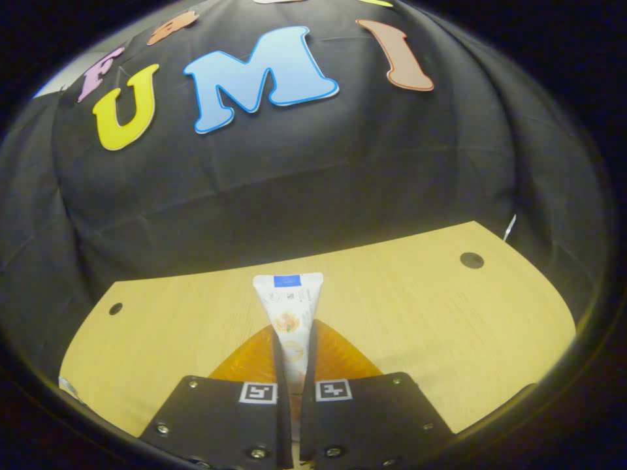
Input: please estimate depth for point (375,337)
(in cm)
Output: 24.8 centimeters
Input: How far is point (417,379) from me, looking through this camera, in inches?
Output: 6.6 inches
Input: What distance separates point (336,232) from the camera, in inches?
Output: 20.5 inches
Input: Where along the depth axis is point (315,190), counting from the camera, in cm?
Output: 47.0 centimeters
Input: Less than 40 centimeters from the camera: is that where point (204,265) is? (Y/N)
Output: N
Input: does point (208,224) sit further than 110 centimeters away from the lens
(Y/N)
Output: N
